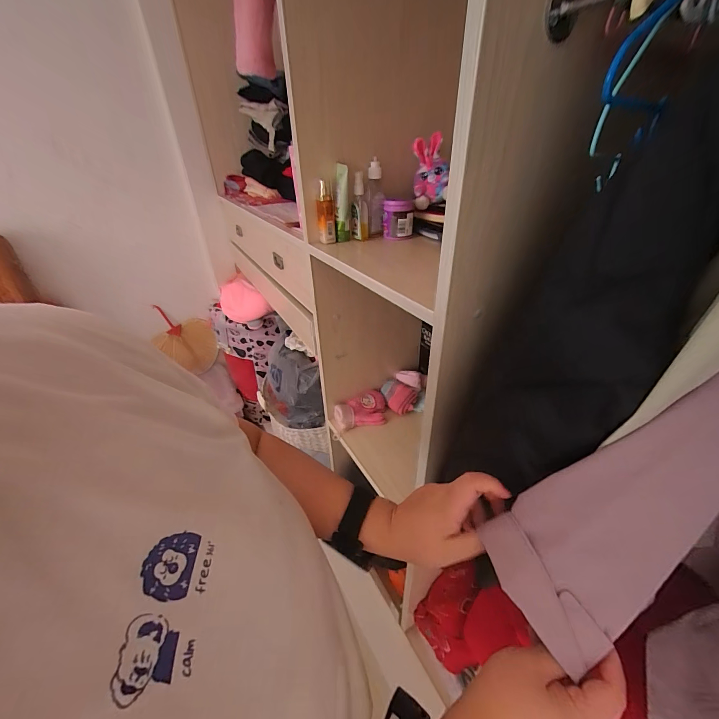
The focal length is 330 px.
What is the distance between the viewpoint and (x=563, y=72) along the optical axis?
30.4 cm

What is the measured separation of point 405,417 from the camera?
0.997 m

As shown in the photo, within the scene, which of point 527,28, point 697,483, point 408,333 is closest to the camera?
point 697,483

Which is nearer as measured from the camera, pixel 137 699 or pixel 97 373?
pixel 137 699

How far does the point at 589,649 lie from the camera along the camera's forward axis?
0.854 ft

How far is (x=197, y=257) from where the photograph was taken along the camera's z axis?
59.96 inches

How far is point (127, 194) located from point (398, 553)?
4.476 ft

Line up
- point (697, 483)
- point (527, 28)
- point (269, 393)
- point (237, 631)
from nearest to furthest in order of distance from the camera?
point (237, 631) < point (697, 483) < point (527, 28) < point (269, 393)

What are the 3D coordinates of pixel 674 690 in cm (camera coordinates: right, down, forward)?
(37.9, 39.9, 39.4)

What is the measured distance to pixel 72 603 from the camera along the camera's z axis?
0.142 m

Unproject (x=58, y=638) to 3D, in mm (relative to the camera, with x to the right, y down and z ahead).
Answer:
(-123, 114, 134)

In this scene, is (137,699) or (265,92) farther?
(265,92)

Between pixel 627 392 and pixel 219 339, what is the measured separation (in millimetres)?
1472

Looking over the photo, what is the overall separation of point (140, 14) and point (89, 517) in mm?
1566

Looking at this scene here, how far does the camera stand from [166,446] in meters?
0.206

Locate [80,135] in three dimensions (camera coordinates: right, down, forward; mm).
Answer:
(-843, -676, 1004)

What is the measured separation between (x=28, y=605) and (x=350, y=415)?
796mm

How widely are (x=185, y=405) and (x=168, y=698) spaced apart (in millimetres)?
153

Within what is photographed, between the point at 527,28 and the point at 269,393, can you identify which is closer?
the point at 527,28

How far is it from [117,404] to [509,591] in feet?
1.084

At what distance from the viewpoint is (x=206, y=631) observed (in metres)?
0.177

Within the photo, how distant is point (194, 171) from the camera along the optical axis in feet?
4.527

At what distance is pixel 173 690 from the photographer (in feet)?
0.503
